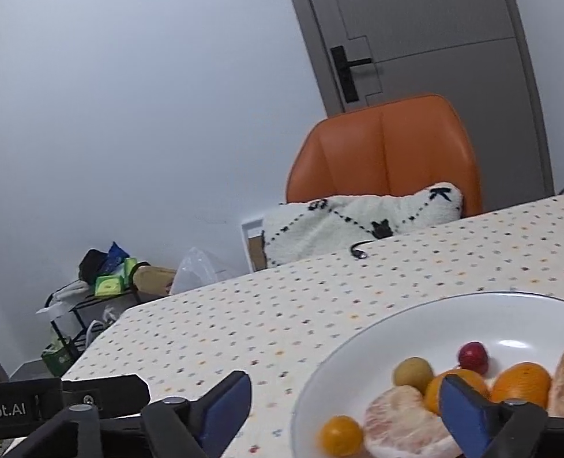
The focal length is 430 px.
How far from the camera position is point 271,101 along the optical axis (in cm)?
170.4

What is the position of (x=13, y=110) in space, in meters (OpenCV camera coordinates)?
(-1.420, -0.646, 1.883)

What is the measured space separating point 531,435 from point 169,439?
0.234 ft

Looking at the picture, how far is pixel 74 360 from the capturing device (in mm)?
2017

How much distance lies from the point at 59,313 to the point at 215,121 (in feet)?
3.948

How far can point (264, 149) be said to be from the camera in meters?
1.768

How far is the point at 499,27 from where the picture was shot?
1433 millimetres

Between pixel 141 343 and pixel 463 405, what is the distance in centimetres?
48.5

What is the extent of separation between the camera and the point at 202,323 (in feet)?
1.672

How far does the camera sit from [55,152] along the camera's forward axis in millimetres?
1918

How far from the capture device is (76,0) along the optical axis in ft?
5.482

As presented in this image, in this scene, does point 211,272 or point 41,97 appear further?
point 41,97

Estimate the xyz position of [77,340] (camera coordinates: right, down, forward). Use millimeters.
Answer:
(-1092, 546, 2035)

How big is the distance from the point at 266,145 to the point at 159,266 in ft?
2.356

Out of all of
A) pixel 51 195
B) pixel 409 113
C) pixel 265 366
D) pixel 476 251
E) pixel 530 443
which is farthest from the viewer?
pixel 51 195

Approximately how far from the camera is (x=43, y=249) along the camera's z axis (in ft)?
6.883

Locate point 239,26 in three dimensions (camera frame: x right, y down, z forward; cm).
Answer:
(-19.4, -83.0, 162.5)

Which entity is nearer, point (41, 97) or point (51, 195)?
point (41, 97)

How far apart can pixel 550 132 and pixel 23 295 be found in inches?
111.68

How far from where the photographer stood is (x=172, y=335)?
504mm

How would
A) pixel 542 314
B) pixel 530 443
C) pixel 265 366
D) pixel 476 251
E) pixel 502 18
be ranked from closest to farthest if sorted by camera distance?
pixel 530 443 < pixel 542 314 < pixel 265 366 < pixel 476 251 < pixel 502 18

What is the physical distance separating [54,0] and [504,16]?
202.7 cm

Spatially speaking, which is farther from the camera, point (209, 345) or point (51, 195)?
point (51, 195)
